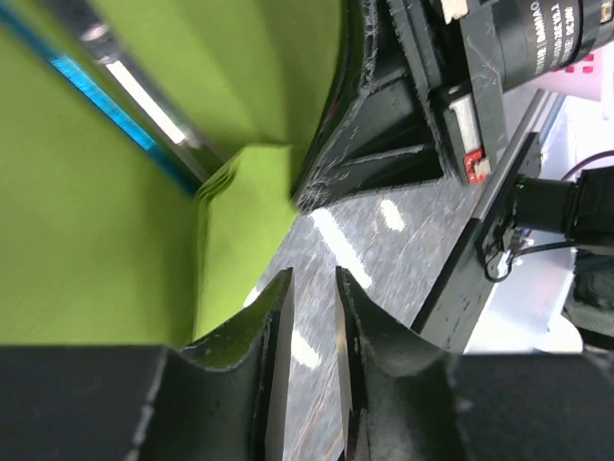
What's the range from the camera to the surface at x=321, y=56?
8.5 inches
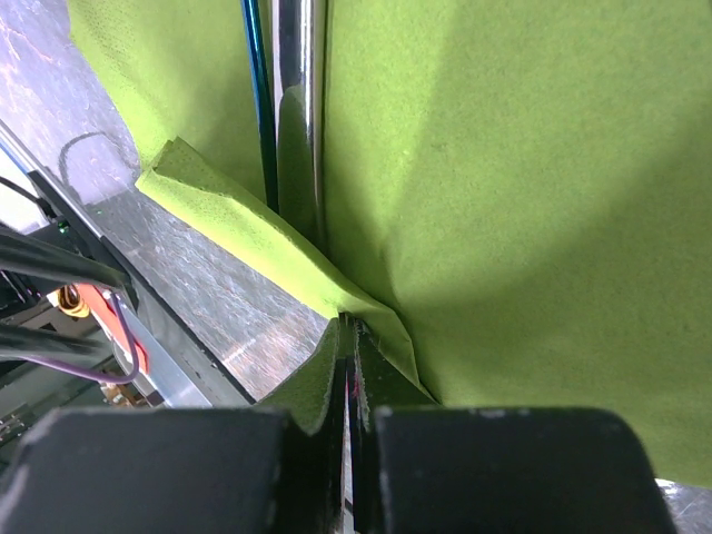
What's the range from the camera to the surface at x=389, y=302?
5.0 inches
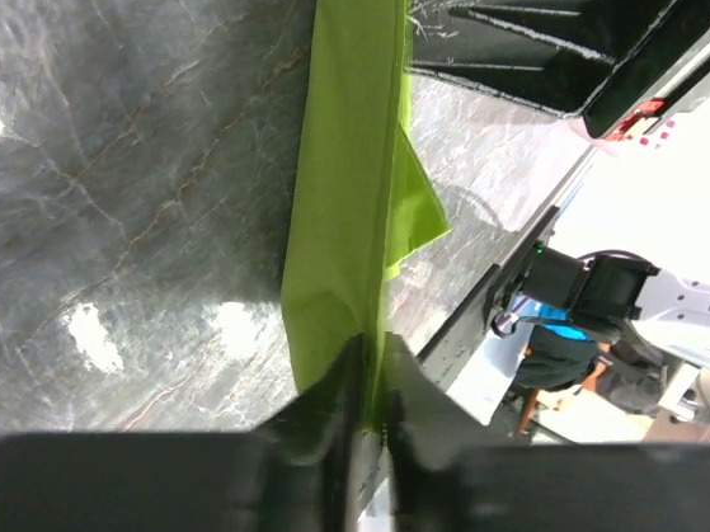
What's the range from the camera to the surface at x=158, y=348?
5.8 inches
